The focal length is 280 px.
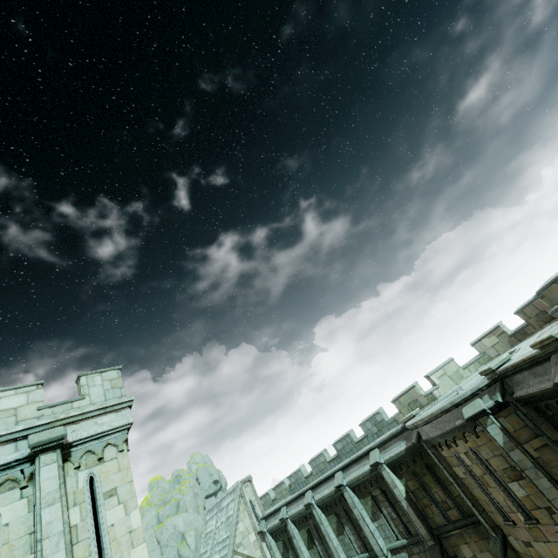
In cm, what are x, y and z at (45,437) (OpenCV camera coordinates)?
(-607, 412, 726)

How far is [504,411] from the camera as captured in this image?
10.2 meters

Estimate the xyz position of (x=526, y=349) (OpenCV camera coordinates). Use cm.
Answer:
(1056, 300, 1192)

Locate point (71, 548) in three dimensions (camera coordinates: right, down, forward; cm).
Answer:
(-468, 609, 630)

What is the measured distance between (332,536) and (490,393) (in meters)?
16.1

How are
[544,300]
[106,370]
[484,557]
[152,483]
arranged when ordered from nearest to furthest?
[106,370], [544,300], [484,557], [152,483]

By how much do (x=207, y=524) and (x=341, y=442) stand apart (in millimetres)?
17655

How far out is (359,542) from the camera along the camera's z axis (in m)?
17.6

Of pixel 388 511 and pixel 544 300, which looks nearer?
pixel 544 300

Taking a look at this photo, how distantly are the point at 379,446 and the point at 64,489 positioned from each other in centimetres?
1547

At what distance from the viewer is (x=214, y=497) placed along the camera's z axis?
167ft

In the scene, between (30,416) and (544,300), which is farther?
(544,300)

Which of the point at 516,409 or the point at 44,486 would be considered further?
the point at 516,409

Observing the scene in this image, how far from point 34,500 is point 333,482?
17620 millimetres

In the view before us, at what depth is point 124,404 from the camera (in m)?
8.95

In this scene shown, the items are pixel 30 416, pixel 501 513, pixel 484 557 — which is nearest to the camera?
pixel 30 416

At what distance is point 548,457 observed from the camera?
9.34m

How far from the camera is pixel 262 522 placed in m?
23.8

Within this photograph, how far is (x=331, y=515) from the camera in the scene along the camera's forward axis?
62.6ft

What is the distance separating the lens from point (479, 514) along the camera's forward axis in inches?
453

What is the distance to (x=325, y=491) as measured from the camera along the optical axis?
759 inches

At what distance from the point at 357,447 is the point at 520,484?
13312 mm

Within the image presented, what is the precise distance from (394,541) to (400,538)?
55 cm
